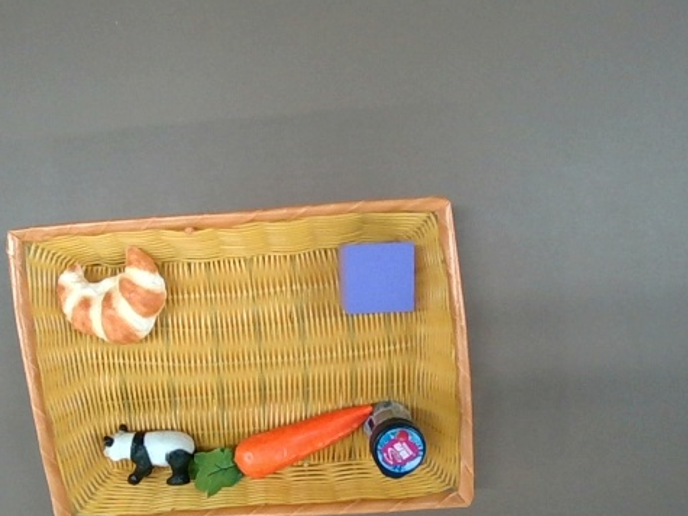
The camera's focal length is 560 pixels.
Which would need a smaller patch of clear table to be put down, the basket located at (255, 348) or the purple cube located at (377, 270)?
the purple cube

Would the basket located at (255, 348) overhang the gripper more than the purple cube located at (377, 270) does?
yes

